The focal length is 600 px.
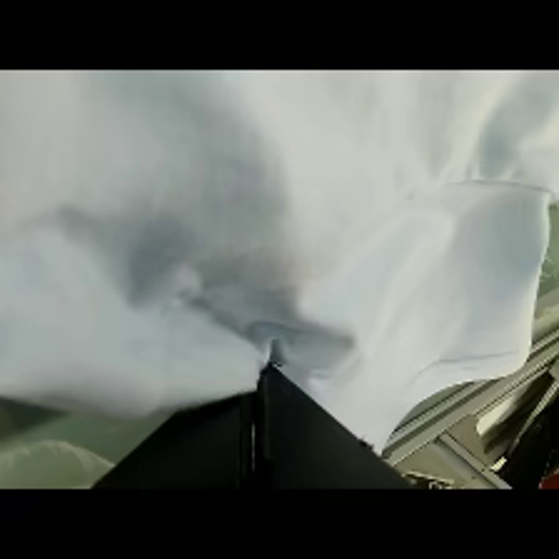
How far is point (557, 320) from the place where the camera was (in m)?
0.35
